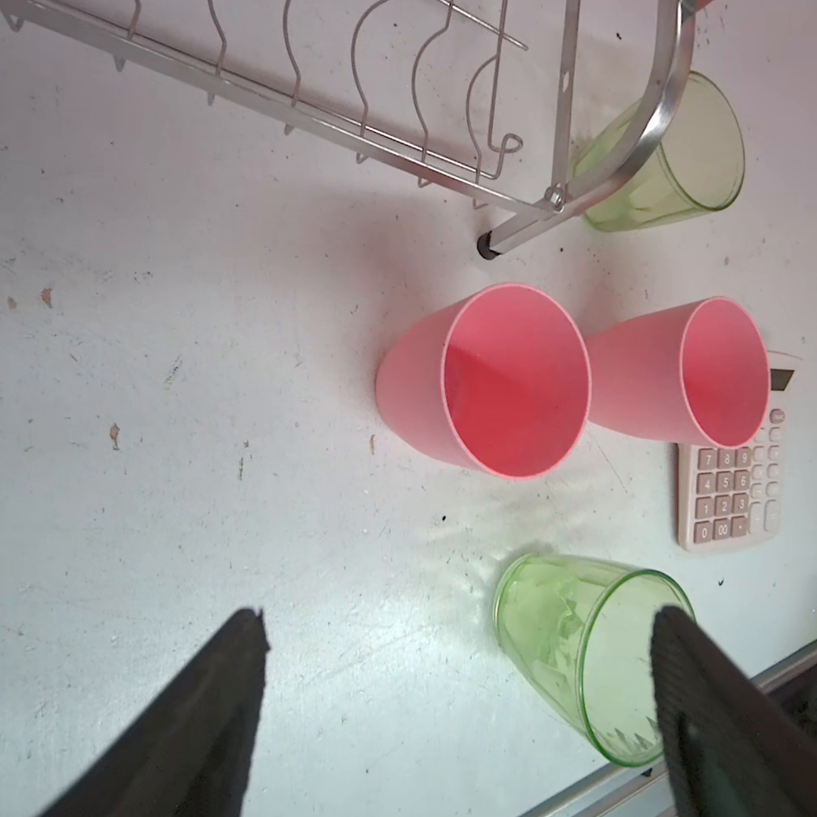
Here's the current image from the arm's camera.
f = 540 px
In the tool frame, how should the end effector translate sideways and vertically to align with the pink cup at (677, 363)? right: 11.9 centimetres, down: 5.4 centimetres
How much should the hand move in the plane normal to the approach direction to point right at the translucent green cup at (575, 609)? right: 6.0 centimetres, down: 14.6 centimetres
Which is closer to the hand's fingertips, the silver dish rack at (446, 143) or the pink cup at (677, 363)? the pink cup
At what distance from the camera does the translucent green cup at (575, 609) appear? approximately 26.7 centimetres
